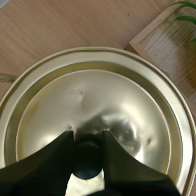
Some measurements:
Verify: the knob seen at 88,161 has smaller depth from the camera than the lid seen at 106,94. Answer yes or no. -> Yes
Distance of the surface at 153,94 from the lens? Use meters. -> Maybe 0.138 meters.
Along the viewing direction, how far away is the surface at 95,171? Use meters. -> Somewhere near 0.116 meters.
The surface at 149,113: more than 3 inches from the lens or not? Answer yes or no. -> Yes
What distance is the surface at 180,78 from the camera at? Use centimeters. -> Roughly 20.3 centimeters from the viewpoint.
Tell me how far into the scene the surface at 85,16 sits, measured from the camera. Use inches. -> The camera is 8.3 inches from the surface at 85,16.
